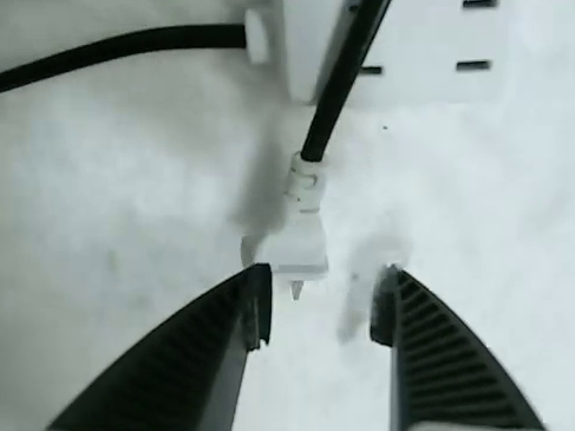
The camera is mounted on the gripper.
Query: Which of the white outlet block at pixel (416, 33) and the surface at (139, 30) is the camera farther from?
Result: the surface at (139, 30)
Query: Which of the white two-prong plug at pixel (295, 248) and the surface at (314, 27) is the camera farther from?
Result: the white two-prong plug at pixel (295, 248)
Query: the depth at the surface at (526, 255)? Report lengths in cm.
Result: 14.9 cm
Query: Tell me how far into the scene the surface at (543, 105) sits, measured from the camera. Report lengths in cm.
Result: 12.8 cm
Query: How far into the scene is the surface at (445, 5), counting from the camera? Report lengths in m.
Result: 0.100 m
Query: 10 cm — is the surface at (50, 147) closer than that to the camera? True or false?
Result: false
